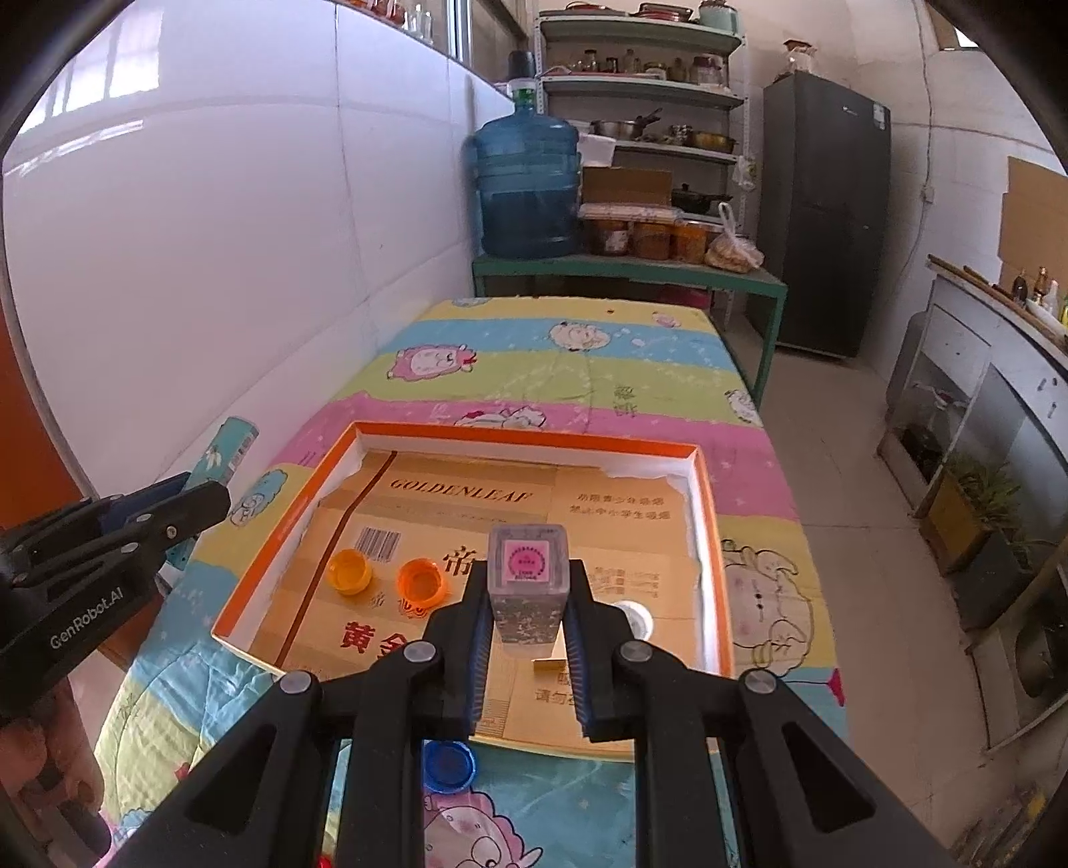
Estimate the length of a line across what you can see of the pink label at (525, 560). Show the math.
True size ≈ 1.1 cm
Edge pixels: (504, 560), (547, 561)
Apparent size = sqrt((547 - 504)^2 + (561 - 560)^2) = 43 px
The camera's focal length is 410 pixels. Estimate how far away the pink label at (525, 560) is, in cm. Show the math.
Distance from the camera = focal length * true size / apparent size = 410 * 1.1 / 43 = 10.5 cm
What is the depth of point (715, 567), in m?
0.225
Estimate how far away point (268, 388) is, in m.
0.361
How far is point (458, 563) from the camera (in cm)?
26.0
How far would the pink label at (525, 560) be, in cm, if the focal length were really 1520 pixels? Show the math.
Distance from the camera = focal length * true size / apparent size = 1520 * 1.1 / 43 = 38.9 cm
